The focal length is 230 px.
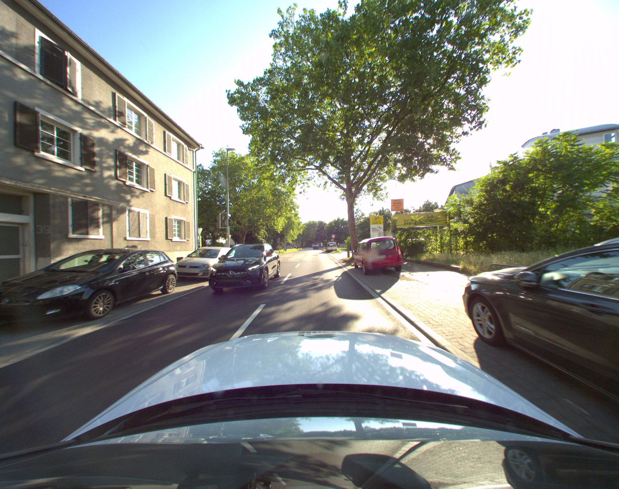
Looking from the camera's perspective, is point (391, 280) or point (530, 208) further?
point (530, 208)

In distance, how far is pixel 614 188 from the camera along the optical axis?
40.2ft

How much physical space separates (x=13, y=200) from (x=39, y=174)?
1.12m

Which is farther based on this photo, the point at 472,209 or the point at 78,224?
the point at 472,209

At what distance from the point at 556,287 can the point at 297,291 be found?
232 inches

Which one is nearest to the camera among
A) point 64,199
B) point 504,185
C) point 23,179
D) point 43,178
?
point 23,179

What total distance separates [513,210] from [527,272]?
15242 mm

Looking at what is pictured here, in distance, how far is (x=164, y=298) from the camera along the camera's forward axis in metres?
6.98

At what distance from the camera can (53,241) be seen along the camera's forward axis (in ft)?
27.8

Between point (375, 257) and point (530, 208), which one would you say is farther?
point (530, 208)

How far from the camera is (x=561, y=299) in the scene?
2103 mm

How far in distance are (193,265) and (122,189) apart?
620cm

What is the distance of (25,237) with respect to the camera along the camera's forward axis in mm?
8093

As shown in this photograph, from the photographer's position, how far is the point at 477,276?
3.46 metres

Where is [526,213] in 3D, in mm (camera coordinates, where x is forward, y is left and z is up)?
(13815, -12691, 1733)

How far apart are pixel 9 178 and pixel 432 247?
24525 mm

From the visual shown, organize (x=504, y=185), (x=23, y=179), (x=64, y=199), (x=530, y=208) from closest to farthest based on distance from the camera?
(x=23, y=179) → (x=64, y=199) → (x=530, y=208) → (x=504, y=185)

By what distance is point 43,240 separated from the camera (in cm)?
835

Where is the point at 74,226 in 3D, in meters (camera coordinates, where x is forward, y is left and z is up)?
(9.27, 9.57, 0.66)

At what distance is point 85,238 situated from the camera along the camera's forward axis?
31.6ft

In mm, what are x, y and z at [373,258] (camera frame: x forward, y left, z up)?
(10072, -2589, -659)

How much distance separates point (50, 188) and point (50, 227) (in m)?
1.43

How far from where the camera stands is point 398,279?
28.8ft
